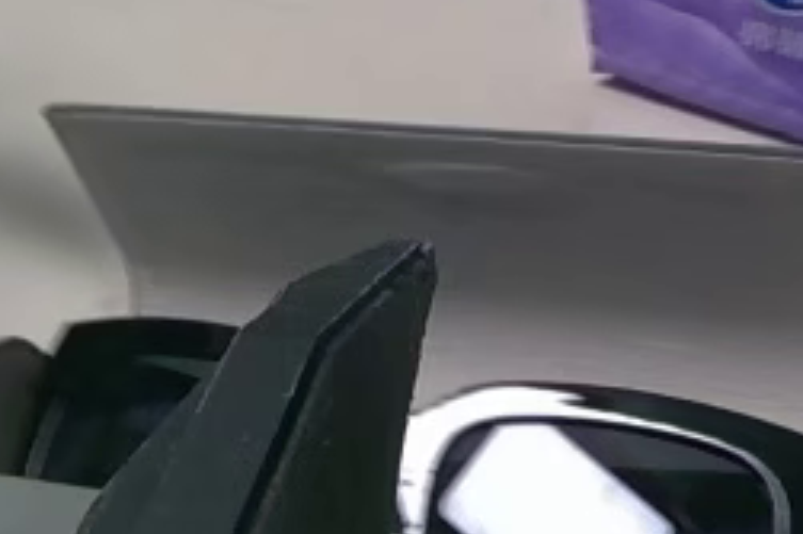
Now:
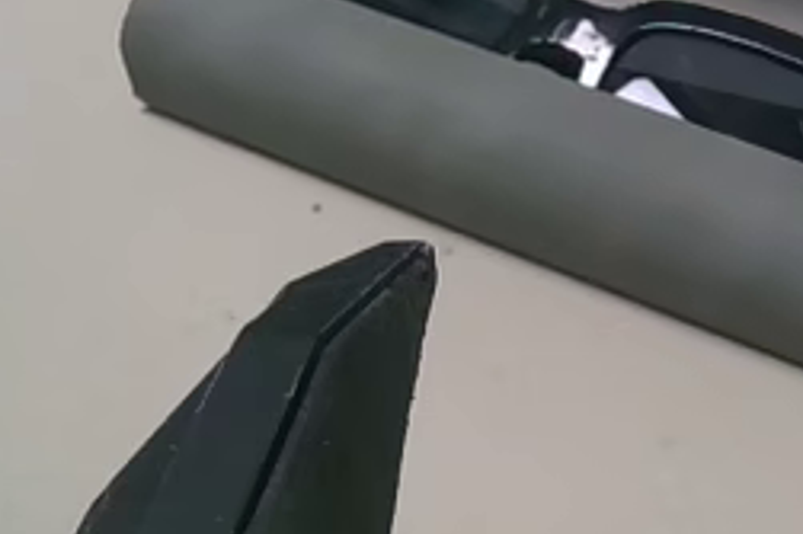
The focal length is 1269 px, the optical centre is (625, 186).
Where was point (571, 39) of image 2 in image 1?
hidden
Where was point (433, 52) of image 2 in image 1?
out of view
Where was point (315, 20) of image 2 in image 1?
[56, 529]
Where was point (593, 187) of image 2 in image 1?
out of view
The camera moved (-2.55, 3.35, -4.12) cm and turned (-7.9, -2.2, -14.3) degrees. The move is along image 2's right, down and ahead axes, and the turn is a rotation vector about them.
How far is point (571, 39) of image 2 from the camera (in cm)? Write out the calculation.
Same point in image 1: hidden, so can't triangulate
Depth ~ 23.6 cm
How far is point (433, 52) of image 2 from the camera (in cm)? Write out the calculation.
Same point in image 1: out of view, so can't triangulate
Depth ~ 22.4 cm
